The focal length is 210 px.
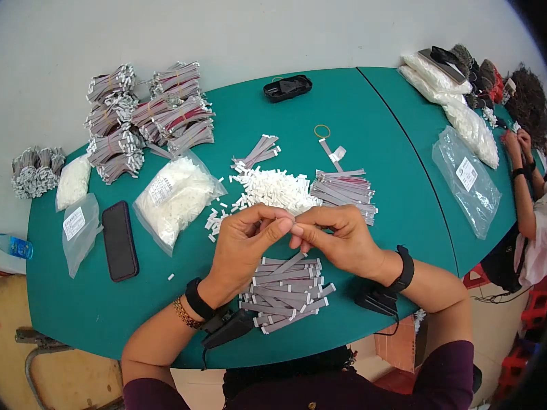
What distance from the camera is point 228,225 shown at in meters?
0.238

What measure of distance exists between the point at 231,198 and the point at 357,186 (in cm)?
22.2

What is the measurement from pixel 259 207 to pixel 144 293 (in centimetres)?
25.5

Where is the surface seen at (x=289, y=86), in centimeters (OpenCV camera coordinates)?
(4.2, -26.8, 42.5)

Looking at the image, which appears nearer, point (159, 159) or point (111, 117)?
point (111, 117)

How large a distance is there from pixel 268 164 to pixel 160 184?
19.8 cm

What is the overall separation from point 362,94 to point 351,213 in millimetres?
383

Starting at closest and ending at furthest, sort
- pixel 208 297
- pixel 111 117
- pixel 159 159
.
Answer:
pixel 208 297
pixel 111 117
pixel 159 159

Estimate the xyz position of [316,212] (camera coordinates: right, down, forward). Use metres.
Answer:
(0.048, 0.009, 0.230)

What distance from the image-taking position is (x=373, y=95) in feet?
1.430

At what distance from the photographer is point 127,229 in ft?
1.095

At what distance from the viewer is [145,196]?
32.6cm

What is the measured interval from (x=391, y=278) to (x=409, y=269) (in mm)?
29

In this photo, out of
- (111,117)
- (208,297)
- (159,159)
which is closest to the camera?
(208,297)

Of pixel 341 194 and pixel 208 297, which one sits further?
pixel 341 194

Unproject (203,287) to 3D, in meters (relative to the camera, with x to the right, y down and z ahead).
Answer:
(-0.083, 0.100, 0.230)

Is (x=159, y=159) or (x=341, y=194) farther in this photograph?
(x=159, y=159)

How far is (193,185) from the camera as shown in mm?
348

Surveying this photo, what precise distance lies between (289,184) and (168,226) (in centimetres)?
21.1

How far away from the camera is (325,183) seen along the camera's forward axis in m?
0.347

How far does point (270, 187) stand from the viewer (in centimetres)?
34.7

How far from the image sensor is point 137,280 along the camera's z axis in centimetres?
30.5

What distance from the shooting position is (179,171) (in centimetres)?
34.7
